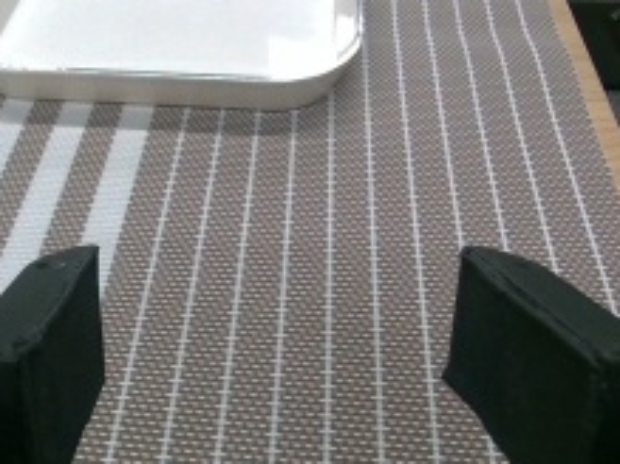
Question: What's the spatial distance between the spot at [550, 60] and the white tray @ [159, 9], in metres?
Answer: 0.157 metres

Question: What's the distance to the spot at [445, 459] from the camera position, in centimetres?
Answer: 14.7 centimetres

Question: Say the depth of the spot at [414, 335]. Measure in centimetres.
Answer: 16.8 centimetres

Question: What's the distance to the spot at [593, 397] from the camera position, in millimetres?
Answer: 72 millimetres

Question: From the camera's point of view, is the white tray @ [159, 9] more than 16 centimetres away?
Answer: yes

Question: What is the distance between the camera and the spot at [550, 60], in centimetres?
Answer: 24.8 centimetres

